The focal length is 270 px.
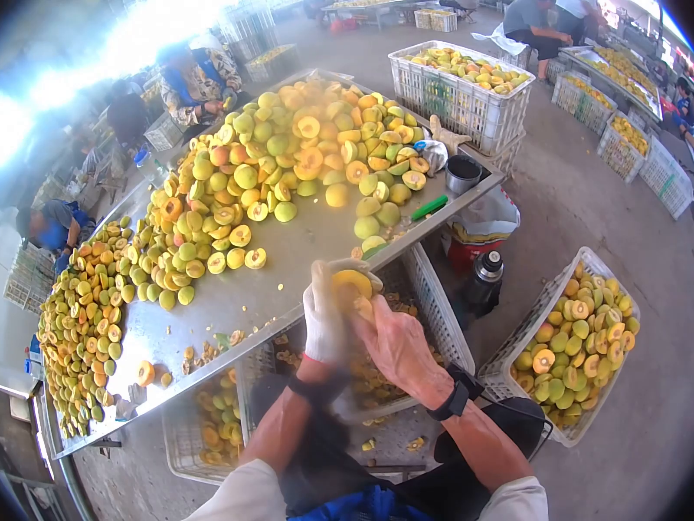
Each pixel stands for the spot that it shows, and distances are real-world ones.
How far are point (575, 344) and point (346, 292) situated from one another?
2.207 feet

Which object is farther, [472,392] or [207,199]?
[207,199]

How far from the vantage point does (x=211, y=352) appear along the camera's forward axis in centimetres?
56.6

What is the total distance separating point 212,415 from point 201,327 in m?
0.42

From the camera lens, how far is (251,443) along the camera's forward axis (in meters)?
0.33

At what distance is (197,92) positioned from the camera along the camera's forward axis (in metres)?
1.10

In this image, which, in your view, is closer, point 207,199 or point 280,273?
point 280,273

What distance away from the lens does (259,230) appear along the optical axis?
717mm

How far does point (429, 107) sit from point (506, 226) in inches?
23.14

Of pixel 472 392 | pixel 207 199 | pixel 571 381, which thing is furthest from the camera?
pixel 207 199

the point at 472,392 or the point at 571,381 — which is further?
the point at 571,381

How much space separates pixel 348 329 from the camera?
1.116 feet

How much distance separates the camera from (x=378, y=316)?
33.0cm

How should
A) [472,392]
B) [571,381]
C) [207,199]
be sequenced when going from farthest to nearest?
[207,199]
[571,381]
[472,392]

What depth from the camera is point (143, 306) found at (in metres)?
0.69

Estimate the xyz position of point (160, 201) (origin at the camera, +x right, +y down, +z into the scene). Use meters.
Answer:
(-0.690, -0.218, 0.792)

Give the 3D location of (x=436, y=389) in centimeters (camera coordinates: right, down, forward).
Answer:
(11.3, 16.1, 29.3)

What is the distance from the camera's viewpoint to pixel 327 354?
331 mm

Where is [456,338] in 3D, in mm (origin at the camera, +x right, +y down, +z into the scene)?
(280, 199, 622)

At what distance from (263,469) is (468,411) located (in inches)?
12.26

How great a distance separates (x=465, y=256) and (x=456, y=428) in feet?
2.31

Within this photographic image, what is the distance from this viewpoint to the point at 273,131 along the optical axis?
68.5 centimetres

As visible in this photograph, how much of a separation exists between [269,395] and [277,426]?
0.08 metres
